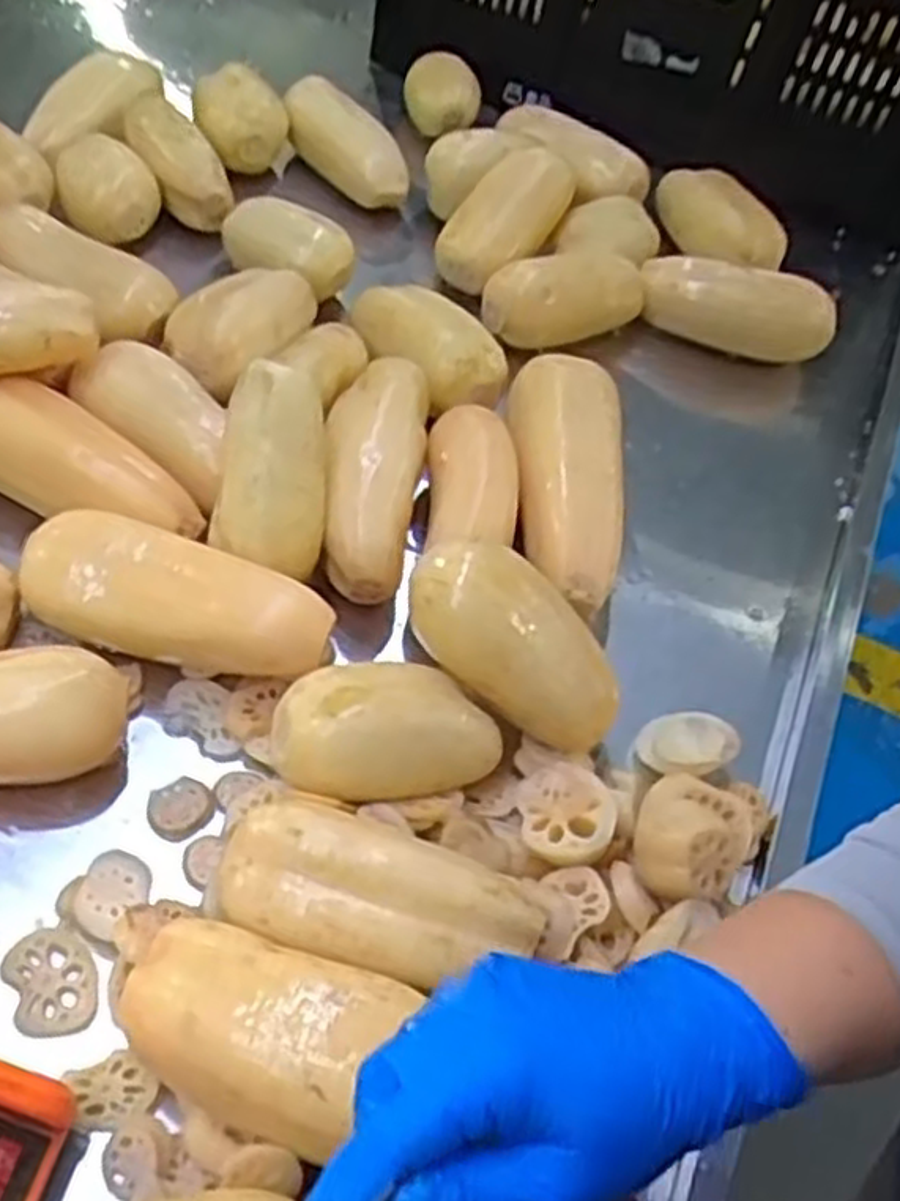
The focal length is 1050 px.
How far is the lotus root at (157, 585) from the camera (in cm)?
61.1
